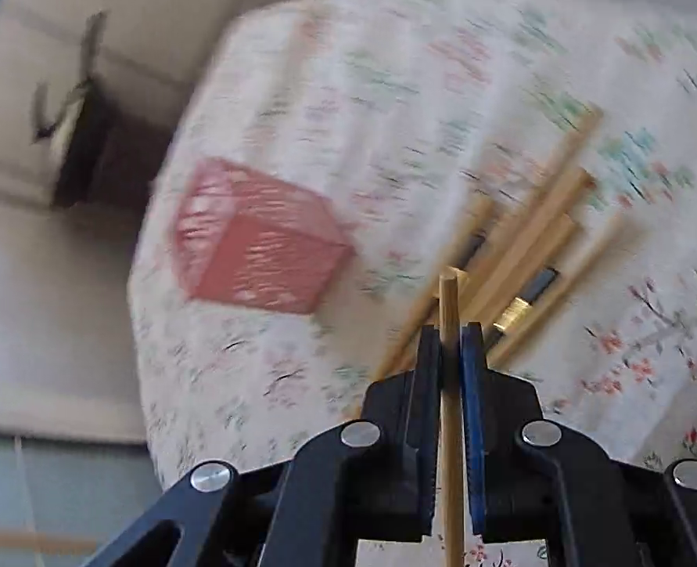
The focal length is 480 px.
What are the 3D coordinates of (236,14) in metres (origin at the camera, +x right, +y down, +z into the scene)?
(-0.348, -0.727, 1.179)

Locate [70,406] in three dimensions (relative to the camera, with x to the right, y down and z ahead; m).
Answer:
(-0.403, 0.183, 0.591)

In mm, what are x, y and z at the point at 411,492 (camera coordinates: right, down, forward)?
(8, 33, 70)

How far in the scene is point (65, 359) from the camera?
78.6 cm

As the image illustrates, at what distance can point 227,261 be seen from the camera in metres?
0.289

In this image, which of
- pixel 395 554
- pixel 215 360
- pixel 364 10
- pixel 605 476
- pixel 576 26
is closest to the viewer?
pixel 605 476

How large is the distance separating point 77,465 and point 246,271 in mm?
456

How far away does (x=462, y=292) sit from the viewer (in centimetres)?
25.9

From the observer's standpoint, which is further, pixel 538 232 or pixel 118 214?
pixel 118 214

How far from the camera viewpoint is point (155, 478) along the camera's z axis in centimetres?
60.6

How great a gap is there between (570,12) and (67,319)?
3.243ft

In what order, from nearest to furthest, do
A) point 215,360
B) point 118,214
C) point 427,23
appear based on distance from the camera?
point 427,23 < point 215,360 < point 118,214

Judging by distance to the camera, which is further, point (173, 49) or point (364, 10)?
point (173, 49)

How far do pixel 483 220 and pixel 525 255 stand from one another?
37 mm

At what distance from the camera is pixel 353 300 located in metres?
0.326

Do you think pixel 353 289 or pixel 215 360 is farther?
pixel 215 360

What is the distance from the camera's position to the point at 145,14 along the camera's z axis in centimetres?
105.0

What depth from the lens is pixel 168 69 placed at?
1184mm

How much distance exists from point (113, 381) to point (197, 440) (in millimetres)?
463

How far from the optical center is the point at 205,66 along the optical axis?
123.7 cm

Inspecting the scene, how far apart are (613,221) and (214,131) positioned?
0.462 meters

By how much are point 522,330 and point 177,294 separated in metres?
0.420

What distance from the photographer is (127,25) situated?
1042 mm
